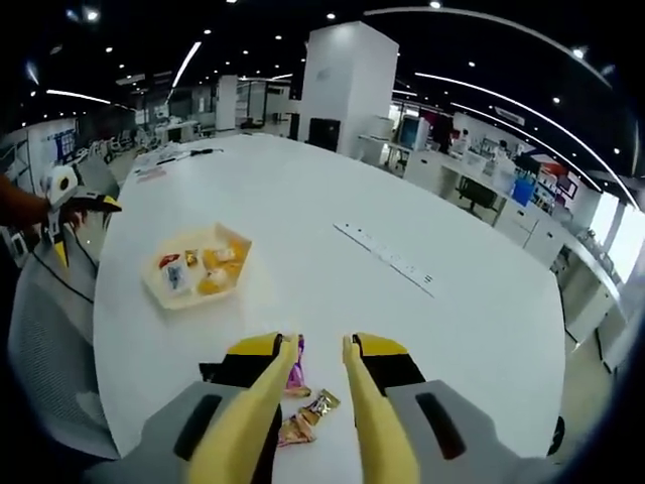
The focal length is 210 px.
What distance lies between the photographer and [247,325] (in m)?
0.28

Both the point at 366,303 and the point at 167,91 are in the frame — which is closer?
the point at 366,303

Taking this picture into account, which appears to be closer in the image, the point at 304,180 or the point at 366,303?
the point at 366,303

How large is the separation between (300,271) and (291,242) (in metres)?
0.09

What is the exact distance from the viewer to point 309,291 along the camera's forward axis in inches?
13.49

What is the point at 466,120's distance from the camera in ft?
15.23

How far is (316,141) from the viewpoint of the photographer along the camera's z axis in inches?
108.70

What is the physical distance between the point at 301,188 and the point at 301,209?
0.15 m

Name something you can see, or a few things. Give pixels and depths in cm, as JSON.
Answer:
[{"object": "power strip", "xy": [388, 260], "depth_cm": 43.2}, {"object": "pale hexagonal tray", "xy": [158, 290], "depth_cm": 27.9}]

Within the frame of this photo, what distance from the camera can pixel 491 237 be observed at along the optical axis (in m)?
0.60

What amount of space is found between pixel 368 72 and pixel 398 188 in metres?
2.65

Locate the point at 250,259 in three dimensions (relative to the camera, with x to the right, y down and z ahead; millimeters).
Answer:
(-131, 32, 388)

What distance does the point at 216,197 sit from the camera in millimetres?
589

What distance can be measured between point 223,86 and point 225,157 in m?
6.09

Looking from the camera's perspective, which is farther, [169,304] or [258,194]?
[258,194]

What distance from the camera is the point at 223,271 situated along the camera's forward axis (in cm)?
31.4

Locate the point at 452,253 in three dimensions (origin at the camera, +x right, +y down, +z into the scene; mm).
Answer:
(346, 28, 482)

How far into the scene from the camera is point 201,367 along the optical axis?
0.20m
